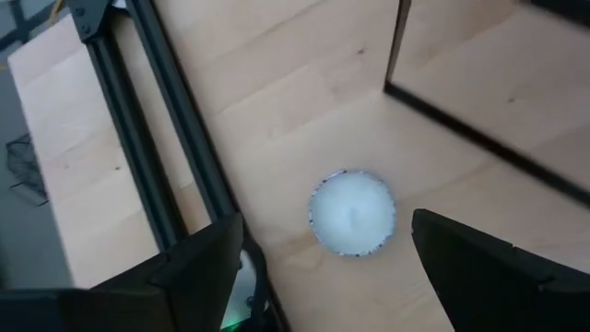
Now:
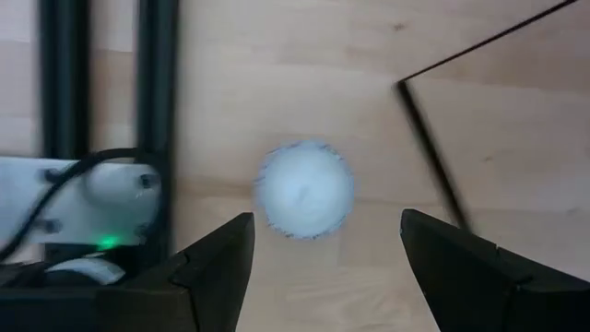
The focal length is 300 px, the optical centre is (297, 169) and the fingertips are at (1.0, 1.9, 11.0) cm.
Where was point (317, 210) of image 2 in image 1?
[373, 222]
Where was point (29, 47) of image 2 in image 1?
[141, 213]
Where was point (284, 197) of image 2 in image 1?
[339, 226]
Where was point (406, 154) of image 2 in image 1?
[428, 137]
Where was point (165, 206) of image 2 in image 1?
[263, 278]
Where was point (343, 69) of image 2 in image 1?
[336, 107]
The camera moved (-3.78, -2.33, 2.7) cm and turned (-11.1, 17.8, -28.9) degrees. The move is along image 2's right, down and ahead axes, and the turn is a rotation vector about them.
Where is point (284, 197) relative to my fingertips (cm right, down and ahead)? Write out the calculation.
Match in image 1: (339, 226)
Lens distortion: small
Corrected for the turn = (339, 226) rotated by (11.1, -17.8, 28.9) degrees = (230, 159)
Parallax in x = 230 − 284 = -54 px
Pixels from centre = 230 − 297 = -67 px
Depth = (focal length × move right − pixels from centre × move ahead) / parallax = (300 × (-3.78) − (-67) × 2.7) / (-54) = (-1134 − (-180.9)) / (-54) = -953.1 / (-54) = 17.7 cm
Right of the camera = (x − centre x) × depth / focal length = (284 − 297) × 17.7 / 300 = -0.8 cm
Down from the camera = (y − centre y) × depth / focal length = (197 − 169) × 17.7 / 300 = 1.7 cm
From the fingertips = (right, down, depth) − fingertips = (-0.8, 1.7, 17.7) − (1.0, 1.9, 11.0) = (-1.8, -0.2, 6.7) cm
Between the fingers? no
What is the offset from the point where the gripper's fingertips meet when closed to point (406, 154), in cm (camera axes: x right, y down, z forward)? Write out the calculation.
Match in image 1: (428, 137)
Lens distortion: small
Corrected for the turn = (428, 137) rotated by (11.1, -17.8, 28.9) degrees = (345, 126)
Parallax in x = 345 − 406 = -61 px
Pixels from centre = 345 − 297 = 48 px
Depth = (focal length × move right − pixels from centre × move ahead) / parallax = (300 × (-3.78) − 48 × 2.7) / (-61) = (-1134 − 129.6) / (-61) = -1263.6 / (-61) = 20.7 cm
Right of the camera = (x − centre x) × depth / focal length = (406 − 297) × 20.7 / 300 = 7.5 cm
Down from the camera = (y − centre y) × depth / focal length = (154 − 169) × 20.7 / 300 = -1.0 cm
From the fingertips = (right, down, depth) − fingertips = (7.5, -1.0, 20.7) − (1.0, 1.9, 11.0) = (6.5, -2.9, 9.7) cm
Between the fingers? no
